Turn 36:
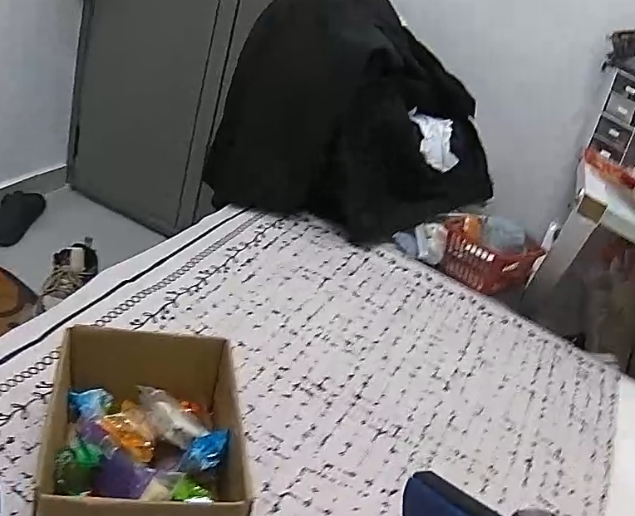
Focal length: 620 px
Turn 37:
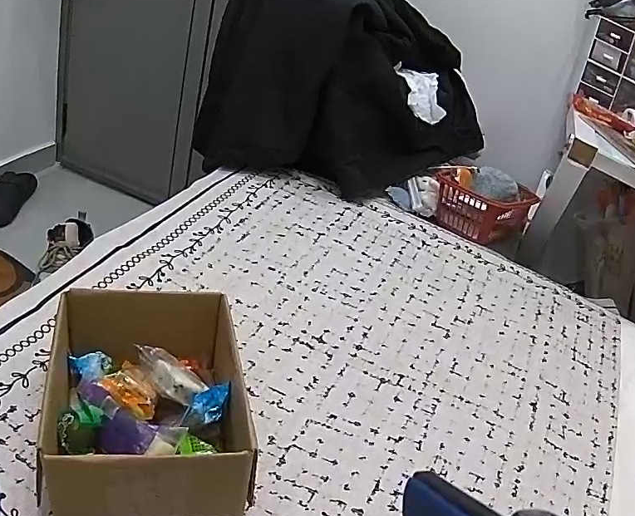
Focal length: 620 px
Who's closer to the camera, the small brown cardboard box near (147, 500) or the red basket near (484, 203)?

the small brown cardboard box

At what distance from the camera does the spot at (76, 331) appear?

54.6cm

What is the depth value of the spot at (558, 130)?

125.7cm

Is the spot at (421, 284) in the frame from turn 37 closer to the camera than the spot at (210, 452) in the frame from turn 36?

no

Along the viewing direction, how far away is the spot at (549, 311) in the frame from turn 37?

84.4cm

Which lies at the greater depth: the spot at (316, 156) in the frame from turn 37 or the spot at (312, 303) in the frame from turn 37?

the spot at (316, 156) in the frame from turn 37

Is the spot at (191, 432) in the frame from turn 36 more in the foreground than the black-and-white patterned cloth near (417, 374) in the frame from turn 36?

yes

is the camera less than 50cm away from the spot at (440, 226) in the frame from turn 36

no

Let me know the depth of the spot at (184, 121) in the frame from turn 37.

164.8cm

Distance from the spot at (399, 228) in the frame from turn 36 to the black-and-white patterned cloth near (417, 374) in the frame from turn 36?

35.3cm

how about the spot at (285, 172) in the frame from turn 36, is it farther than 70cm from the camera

yes

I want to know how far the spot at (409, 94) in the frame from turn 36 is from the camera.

104.6cm

